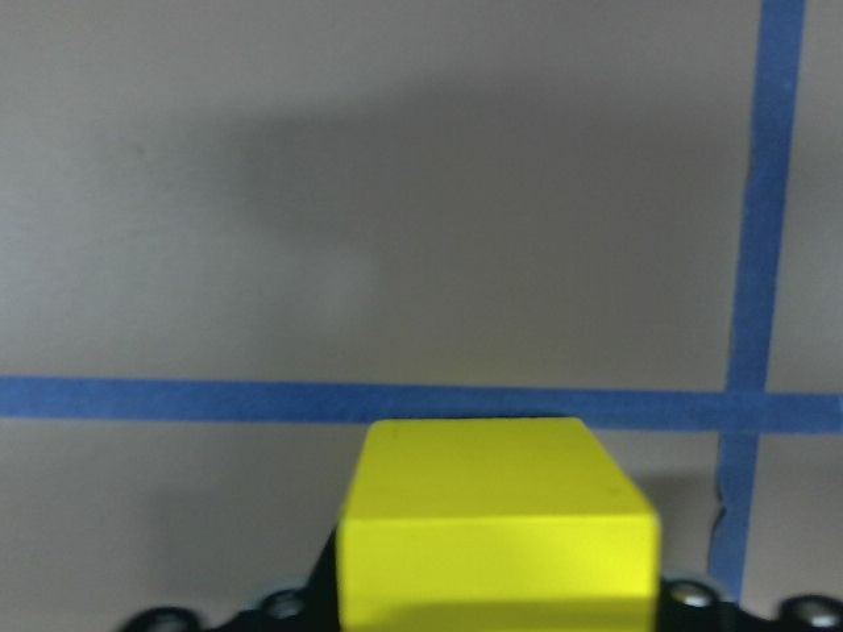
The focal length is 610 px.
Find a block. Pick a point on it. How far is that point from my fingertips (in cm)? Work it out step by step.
Where the fingertips would meet: at (472, 536), depth ~ 16.0 cm
Block: at (497, 533), depth ~ 10.4 cm
Ahead = object depth - fingertip depth = 10.4 - 16.0 = -5.6 cm
Right of the fingertips ~ 0.0 cm
Down from the fingertips ~ -2.1 cm
Total distance = sqrt(ahead**2 + right**2 + down**2) = sqrt((-5.6)**2 + 0.0**2 + (-2.1)**2) = 6.0 cm
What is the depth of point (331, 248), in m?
0.149
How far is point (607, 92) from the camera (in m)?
0.145
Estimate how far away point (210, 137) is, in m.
0.147
